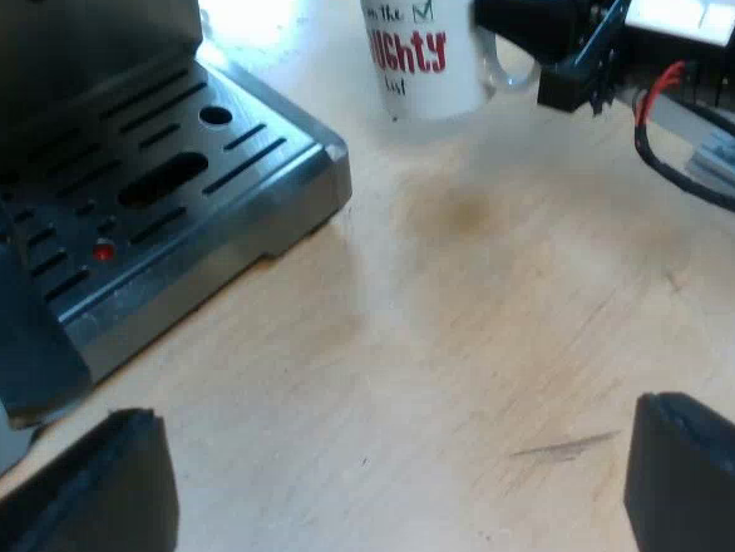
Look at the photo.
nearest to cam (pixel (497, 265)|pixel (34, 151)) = pixel (34, 151)
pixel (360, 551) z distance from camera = 36 centimetres
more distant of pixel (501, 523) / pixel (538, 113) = pixel (538, 113)
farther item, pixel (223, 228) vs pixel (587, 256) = pixel (587, 256)
